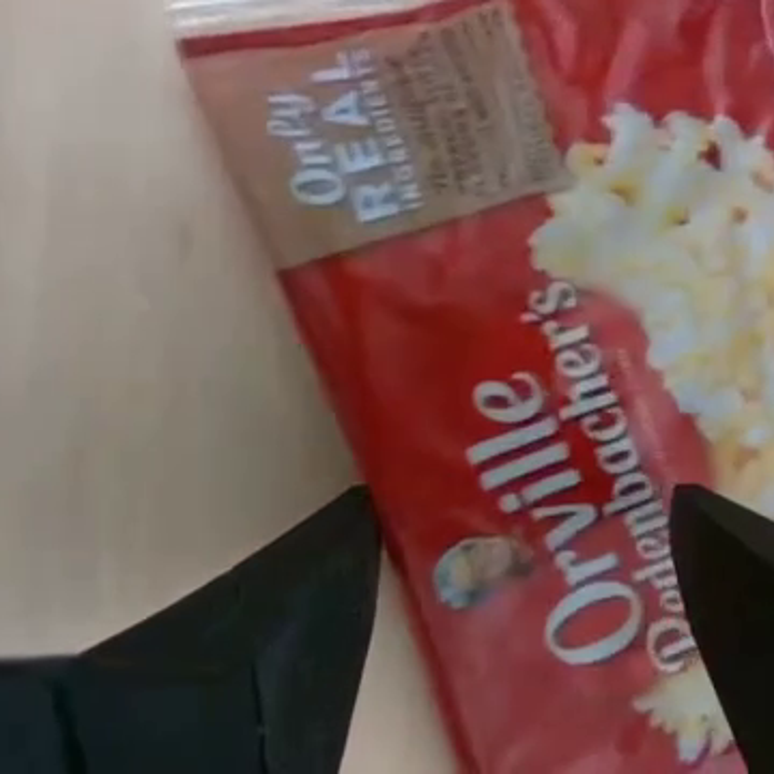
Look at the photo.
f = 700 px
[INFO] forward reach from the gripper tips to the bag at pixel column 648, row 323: 1.3cm
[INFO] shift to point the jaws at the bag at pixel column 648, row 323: right by 1.8cm; up by 2.6cm
